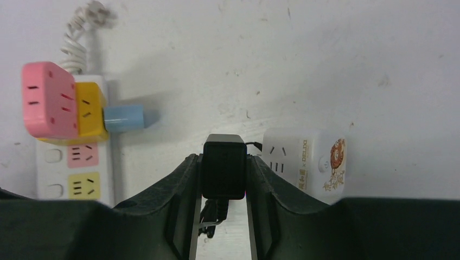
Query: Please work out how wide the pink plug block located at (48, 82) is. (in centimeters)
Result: About 4.6 cm.
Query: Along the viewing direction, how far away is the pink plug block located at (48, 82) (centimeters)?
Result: Looks like 19.2 cm.
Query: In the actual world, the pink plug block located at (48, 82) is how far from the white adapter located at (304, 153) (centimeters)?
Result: It's about 22.8 cm.
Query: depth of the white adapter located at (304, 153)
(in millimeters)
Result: The white adapter located at (304, 153) sits about 216 mm away.
